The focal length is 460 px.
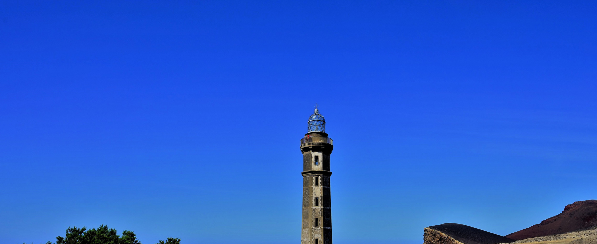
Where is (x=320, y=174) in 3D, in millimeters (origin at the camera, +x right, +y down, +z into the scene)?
(1947, 4519, 39449)

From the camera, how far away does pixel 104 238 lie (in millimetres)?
44534

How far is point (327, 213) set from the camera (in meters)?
39.1

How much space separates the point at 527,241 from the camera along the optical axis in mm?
71017

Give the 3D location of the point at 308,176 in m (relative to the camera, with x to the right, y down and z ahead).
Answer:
(0.89, 4.75, 39.75)

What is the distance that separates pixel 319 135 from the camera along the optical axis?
41.1 m

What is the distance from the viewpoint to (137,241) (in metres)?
50.2

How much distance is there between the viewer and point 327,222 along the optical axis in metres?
38.9

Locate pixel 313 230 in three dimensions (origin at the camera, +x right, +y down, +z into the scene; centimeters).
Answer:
(134, 915, 3831)

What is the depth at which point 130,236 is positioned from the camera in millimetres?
48674

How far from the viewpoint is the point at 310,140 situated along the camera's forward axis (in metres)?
40.7

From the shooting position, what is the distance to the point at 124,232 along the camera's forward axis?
161 ft

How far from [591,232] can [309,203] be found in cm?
4810
